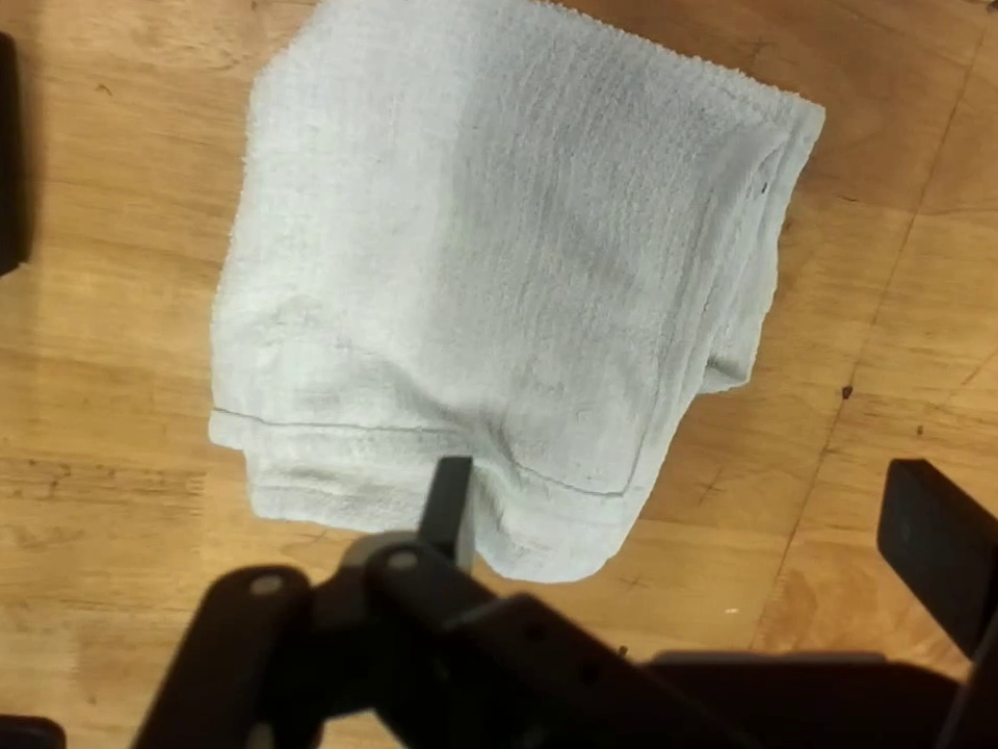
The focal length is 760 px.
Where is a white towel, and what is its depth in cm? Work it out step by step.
Position in the image: (498, 282)
Opposite edges: (236, 219), (754, 345)
Apparent size = √((754 − 236)² + (345 − 219)²) = 533 px
True size ≈ 20.4 cm
Depth = focal length × true size / apparent size = 760 × 20.4 / 533 = 29.1 cm
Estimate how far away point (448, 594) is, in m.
0.106
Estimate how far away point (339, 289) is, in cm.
27.8
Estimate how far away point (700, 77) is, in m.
0.268
